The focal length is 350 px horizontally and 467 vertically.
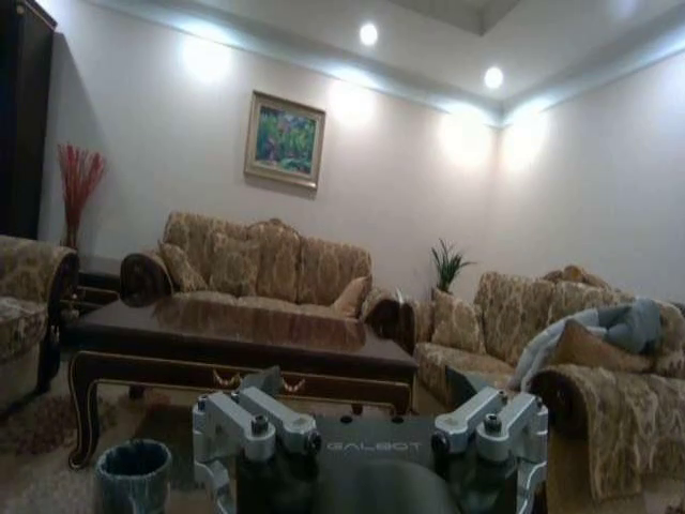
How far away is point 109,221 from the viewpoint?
3.31 metres

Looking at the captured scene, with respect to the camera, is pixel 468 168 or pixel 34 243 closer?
pixel 34 243

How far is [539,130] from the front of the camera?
3594 millimetres

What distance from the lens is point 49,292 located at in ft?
6.49

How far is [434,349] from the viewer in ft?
8.14

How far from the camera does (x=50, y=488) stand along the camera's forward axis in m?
1.43

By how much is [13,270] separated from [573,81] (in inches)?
173.98

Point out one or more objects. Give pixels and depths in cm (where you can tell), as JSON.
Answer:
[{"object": "table", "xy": [237, 344], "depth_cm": 167.9}, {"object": "bin", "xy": [131, 475]}]

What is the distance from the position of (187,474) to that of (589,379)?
5.987 ft

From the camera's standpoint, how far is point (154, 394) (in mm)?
2282

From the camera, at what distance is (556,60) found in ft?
10.47

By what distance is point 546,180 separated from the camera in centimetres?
340.1

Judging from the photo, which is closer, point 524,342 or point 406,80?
point 524,342

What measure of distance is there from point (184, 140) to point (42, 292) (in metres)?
1.82

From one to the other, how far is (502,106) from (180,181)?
373.0cm

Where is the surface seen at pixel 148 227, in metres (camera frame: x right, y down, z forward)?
(-1.951, -0.256, 3.396)

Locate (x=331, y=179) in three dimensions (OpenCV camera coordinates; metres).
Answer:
(-0.155, -0.683, 3.801)
